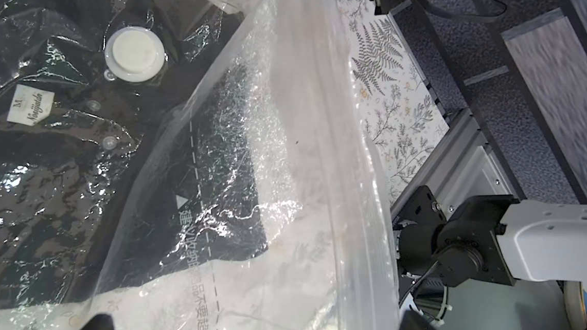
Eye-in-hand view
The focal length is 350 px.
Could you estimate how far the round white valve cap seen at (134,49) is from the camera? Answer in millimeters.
I'd say 336 mm.
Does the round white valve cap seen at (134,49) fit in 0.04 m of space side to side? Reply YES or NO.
NO
